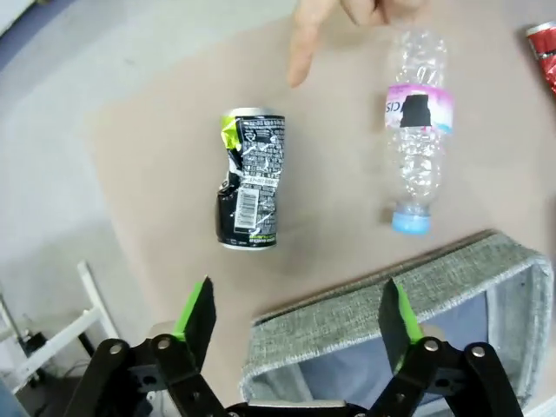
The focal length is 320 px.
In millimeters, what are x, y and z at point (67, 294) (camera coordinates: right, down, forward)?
(-1095, 416, 1320)

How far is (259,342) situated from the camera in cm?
25.5

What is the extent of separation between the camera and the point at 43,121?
1.189 meters

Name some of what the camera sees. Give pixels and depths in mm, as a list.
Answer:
- pink-labelled bottle [419,130]: 214 mm
- dark can [249,178]: 238 mm

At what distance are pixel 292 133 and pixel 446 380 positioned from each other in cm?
22.9

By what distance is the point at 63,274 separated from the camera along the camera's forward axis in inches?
51.21

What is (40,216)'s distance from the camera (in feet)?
4.150

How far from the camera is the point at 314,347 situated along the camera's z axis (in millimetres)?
213

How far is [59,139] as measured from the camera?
119.3cm

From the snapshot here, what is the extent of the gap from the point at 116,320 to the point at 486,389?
1.574 metres

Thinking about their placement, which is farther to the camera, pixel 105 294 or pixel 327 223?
pixel 105 294

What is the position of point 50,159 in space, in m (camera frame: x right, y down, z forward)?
(-1.101, -0.255, 1.212)

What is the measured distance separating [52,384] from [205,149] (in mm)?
1822

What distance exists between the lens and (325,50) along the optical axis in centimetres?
25.5

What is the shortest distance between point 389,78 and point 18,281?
2.041m

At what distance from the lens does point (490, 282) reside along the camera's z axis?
0.639 feet

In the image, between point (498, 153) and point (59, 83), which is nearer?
point (498, 153)
